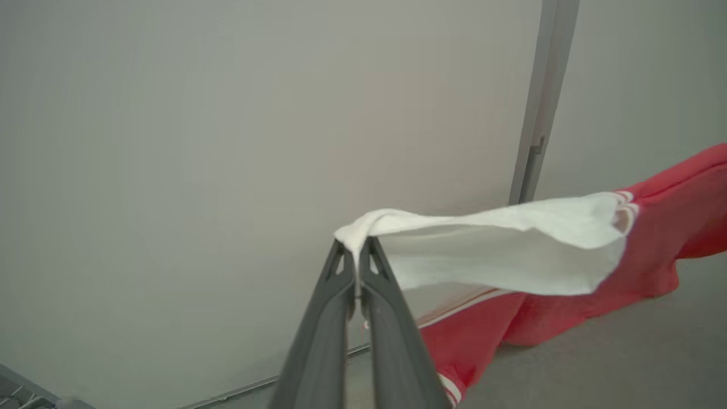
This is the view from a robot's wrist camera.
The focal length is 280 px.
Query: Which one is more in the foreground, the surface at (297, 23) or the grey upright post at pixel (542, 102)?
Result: The surface at (297, 23)
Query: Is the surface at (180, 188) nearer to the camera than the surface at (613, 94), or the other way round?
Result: The surface at (180, 188)
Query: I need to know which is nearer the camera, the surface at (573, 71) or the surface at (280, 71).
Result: The surface at (280, 71)
